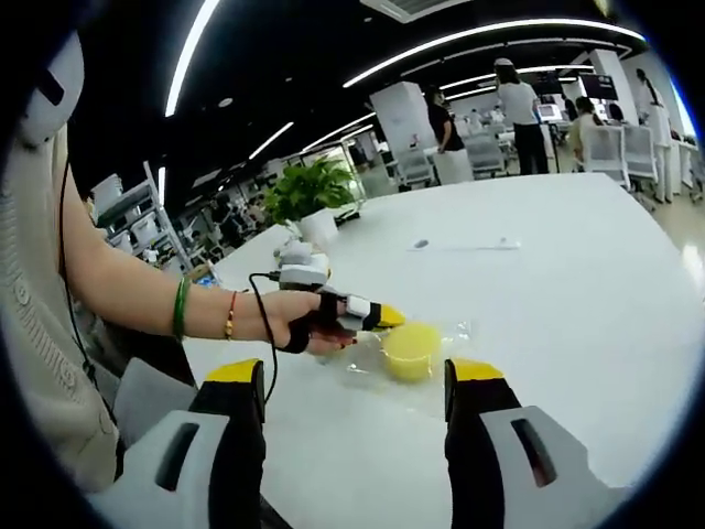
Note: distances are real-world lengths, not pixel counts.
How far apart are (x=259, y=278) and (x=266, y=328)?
66.4 centimetres

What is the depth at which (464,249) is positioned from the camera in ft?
1.565

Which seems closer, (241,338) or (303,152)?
(241,338)

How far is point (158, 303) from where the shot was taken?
0.193 meters

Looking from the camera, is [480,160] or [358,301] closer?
[358,301]

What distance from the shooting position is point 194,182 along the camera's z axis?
4561 millimetres

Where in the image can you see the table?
(573,276)

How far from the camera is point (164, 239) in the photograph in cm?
184.8

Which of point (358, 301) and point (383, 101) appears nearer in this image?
point (358, 301)

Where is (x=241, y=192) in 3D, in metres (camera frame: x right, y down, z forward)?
(-2.846, -1.733, 5.241)

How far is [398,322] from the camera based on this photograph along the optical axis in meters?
0.314

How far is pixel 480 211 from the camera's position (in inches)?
24.15

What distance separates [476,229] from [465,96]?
6.053 meters

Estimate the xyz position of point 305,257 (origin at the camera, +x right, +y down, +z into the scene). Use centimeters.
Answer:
(-6.6, -0.5, 31.6)

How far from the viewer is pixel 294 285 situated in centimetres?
29.6

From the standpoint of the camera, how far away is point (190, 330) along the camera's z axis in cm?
21.0

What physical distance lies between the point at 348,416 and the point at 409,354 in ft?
0.360

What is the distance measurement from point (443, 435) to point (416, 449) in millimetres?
30
